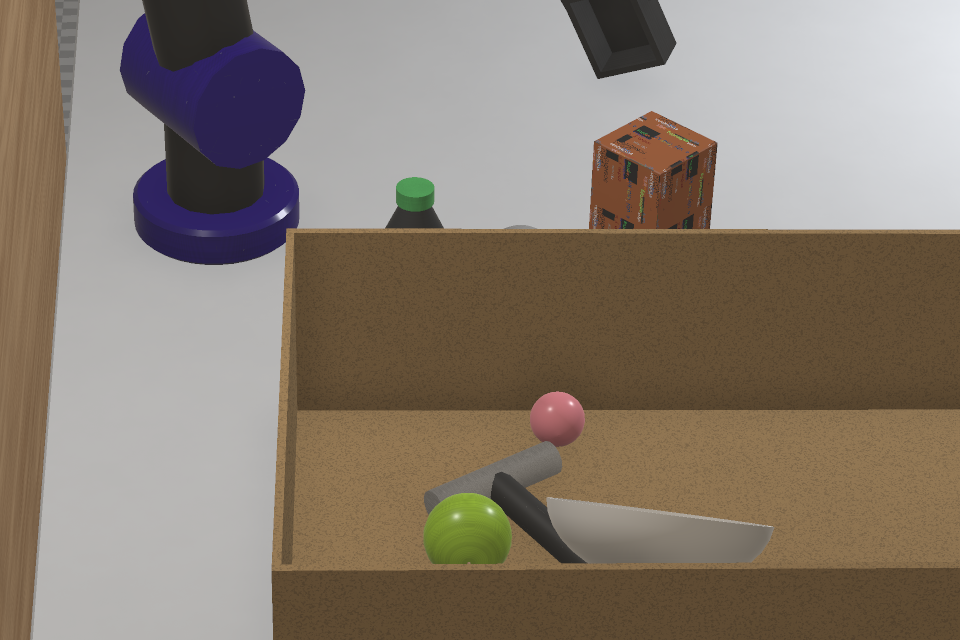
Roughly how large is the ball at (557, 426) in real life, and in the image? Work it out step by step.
Physical size ≈ 4.2 cm
Endpoints: (557, 392), (557, 446)
Apparent size = 446 - 392 = 54 px
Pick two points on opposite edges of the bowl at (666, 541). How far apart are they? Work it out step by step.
Physical size ≈ 14.4 cm
Endpoints: (554, 527), (760, 553)
Apparent size = sqrt((760 - 554)^2 + (553 - 527)^2) = 208 px
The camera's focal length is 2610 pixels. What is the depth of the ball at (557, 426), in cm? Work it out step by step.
Distance from the camera = focal length * physical size / apparent size = 2610 * 4.2 / 54 = 203.0 cm
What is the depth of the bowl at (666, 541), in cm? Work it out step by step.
Distance from the camera = focal length * physical size / apparent size = 2610 * 14.4 / 208 = 180.7 cm
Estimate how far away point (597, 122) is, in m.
2.456
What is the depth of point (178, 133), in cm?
218.6
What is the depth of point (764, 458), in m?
2.031
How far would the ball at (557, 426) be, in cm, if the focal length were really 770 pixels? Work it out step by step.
Distance from the camera = focal length * physical size / apparent size = 770 * 4.2 / 54 = 59.9 cm
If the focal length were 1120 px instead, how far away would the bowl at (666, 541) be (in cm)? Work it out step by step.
Distance from the camera = focal length * physical size / apparent size = 1120 * 14.4 / 208 = 77.5 cm
